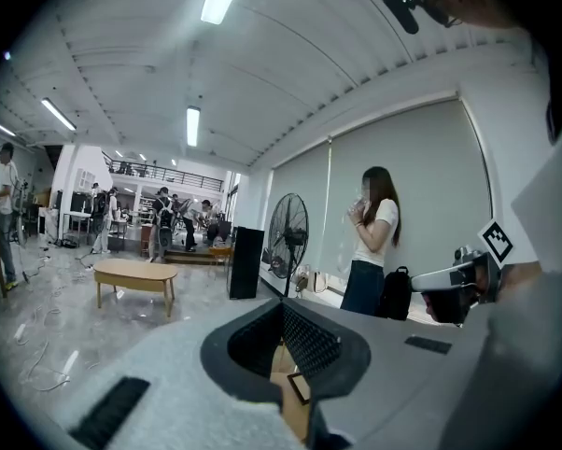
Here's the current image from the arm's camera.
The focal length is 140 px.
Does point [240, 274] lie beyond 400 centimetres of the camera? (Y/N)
N
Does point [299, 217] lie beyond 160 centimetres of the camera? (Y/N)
N
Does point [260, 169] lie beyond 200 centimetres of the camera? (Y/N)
Y
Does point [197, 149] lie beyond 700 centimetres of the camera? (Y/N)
N
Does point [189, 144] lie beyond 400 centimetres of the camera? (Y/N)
N
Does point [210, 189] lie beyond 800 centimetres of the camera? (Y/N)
N
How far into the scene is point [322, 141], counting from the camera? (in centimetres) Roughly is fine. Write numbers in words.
two hundred one centimetres
